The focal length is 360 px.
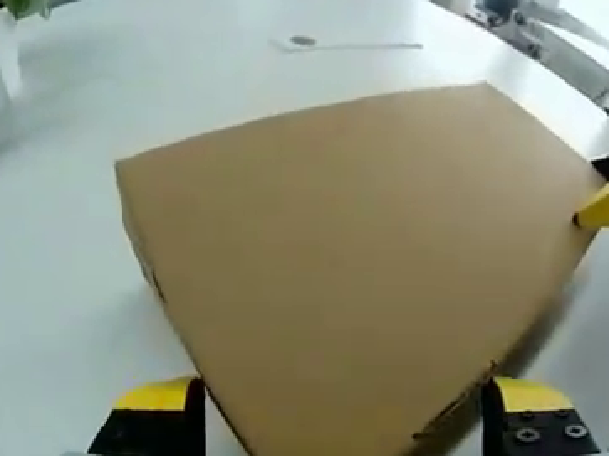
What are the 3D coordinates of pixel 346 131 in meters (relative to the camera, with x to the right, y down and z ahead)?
(0.020, -0.048, 0.171)

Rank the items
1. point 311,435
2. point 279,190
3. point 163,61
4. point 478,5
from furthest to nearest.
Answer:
point 478,5
point 163,61
point 279,190
point 311,435

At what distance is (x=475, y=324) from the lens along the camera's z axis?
11.3 centimetres

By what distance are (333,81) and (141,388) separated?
15.48 inches

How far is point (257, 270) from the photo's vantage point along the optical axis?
0.379 feet

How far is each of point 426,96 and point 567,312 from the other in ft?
0.676

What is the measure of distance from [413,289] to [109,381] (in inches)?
6.43

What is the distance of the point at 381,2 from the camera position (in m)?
0.781

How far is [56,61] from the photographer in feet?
1.297

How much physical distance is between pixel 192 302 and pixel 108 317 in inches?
4.63

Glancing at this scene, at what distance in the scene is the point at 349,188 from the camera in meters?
0.145

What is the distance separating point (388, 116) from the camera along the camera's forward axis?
0.188 m

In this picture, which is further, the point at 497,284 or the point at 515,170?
the point at 515,170

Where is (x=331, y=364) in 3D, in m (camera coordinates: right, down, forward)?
(0.007, 0.040, 0.099)

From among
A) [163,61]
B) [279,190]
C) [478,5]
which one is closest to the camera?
[279,190]

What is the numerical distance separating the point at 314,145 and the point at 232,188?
0.046 m

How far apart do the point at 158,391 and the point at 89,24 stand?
0.700m

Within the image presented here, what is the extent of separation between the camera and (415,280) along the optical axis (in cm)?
12.1

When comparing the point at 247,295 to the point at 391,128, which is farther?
the point at 391,128

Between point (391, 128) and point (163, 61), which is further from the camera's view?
point (163, 61)

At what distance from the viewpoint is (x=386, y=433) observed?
8.6cm

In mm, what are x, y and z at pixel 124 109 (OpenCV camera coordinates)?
(-187, -121, 320)

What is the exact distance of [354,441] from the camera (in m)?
0.084
